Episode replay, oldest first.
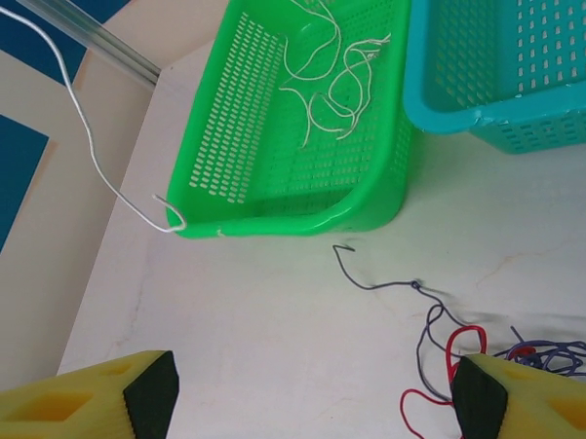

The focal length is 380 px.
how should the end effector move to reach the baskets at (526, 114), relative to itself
0.107 m to the right, 0.040 m up, 0.131 m forward
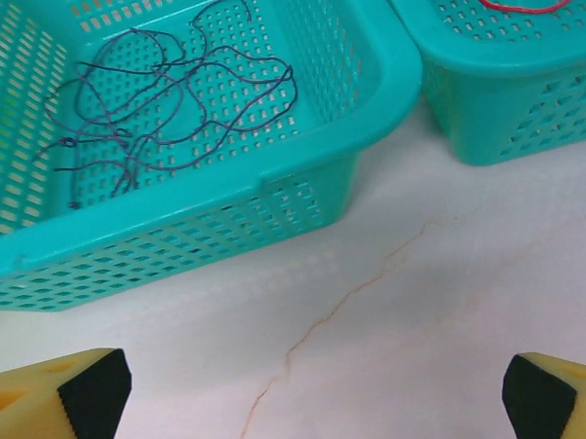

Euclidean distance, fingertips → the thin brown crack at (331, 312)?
0.104 m
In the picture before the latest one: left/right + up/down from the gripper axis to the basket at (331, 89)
0.020 m to the right, 0.023 m up
